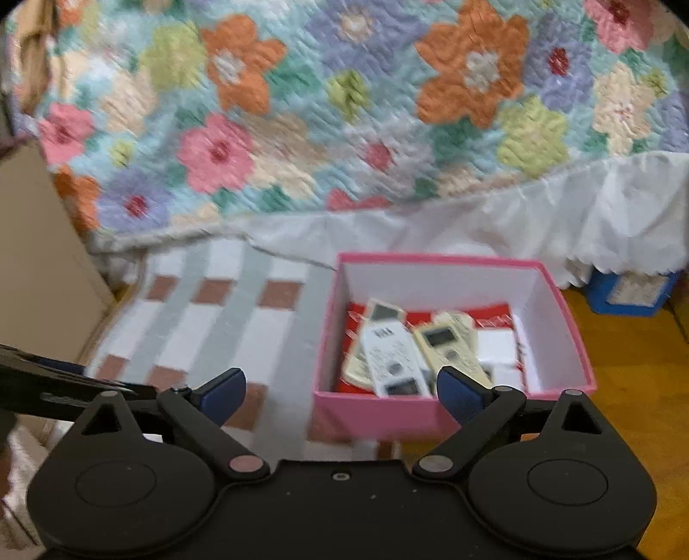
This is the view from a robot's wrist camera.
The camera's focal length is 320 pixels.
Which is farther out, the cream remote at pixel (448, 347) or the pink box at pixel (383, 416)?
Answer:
The cream remote is the farther one.
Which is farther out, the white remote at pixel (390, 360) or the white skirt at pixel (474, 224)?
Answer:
The white skirt is the farther one.
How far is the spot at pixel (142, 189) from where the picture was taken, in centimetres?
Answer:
That's 50.0 cm.
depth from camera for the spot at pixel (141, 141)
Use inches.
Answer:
17.7 in, roughly.
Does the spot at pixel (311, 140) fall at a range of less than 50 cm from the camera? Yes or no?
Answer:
yes
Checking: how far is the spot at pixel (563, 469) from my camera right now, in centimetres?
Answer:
Depth: 4.6 cm.
